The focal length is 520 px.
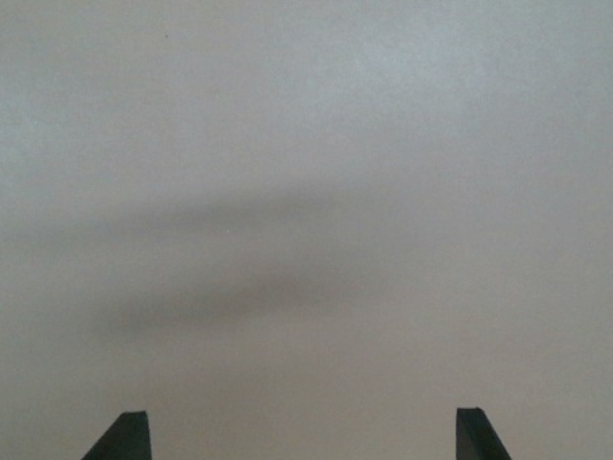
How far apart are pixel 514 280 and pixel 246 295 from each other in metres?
0.31

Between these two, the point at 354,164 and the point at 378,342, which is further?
the point at 378,342

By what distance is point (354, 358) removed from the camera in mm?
618

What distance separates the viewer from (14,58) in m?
0.56

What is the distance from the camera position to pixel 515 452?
0.63m

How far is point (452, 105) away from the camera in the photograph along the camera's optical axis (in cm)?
54.9

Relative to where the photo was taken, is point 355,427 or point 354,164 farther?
point 355,427

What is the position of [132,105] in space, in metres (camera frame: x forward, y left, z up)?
(0.569, 0.186, 0.134)

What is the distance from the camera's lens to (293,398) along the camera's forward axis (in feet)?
2.08

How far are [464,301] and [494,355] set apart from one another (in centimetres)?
7.8

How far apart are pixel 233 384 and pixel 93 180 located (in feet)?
0.94

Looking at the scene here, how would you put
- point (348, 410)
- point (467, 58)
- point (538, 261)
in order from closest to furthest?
1. point (467, 58)
2. point (538, 261)
3. point (348, 410)

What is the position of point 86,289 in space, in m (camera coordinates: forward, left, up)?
(0.618, 0.254, -0.069)

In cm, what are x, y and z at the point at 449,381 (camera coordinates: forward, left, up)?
(61.8, -17.3, -18.3)

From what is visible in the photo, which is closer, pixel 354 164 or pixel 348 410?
pixel 354 164

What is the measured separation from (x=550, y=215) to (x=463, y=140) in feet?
0.43

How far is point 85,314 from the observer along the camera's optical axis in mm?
625

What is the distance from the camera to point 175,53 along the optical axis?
55.5 cm

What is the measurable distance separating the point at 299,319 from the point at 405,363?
0.14 metres

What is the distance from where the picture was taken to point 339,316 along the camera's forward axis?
608mm

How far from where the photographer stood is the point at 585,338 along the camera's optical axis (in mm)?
596

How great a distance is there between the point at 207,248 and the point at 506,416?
1.358 ft

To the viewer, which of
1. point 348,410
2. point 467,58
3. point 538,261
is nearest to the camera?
point 467,58
